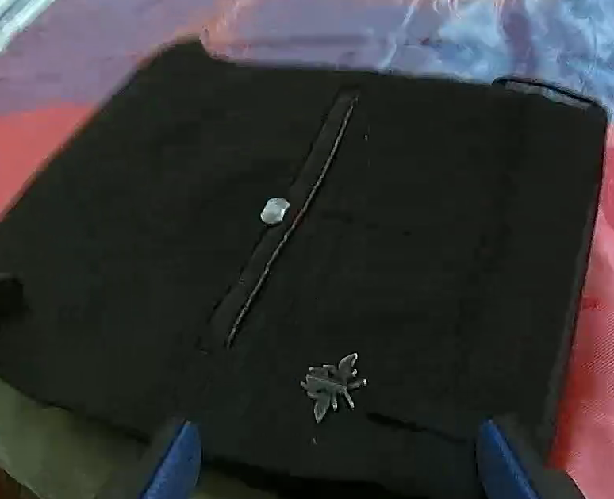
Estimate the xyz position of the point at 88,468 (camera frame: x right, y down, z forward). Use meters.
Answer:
(-0.095, 0.091, 0.178)

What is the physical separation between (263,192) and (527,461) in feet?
0.471

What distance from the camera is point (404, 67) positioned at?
13.41 inches

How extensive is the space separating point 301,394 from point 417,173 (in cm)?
10.0

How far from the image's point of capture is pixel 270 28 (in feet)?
1.348

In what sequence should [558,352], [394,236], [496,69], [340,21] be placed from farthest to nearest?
[340,21] > [496,69] > [394,236] > [558,352]

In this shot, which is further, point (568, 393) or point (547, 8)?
point (547, 8)

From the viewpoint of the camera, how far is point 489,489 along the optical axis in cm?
9.8

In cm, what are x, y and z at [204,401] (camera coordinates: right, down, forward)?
(-3.2, 4.6, 14.4)

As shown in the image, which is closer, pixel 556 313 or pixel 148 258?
pixel 556 313

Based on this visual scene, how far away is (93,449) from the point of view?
182 millimetres

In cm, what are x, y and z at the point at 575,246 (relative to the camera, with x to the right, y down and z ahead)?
(9.3, -0.3, 15.2)

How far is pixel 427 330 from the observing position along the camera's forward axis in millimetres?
145

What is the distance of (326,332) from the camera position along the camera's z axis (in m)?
0.152

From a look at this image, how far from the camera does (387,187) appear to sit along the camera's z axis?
187mm

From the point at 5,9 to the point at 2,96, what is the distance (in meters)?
0.315

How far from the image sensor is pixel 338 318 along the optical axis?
154 mm

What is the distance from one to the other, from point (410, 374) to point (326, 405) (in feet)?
0.086

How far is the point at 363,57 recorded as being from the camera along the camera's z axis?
14.08 inches

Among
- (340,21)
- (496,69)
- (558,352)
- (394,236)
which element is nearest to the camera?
(558,352)

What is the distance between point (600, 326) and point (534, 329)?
83mm

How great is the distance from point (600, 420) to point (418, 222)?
0.361 feet

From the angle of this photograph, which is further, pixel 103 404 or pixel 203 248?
pixel 203 248
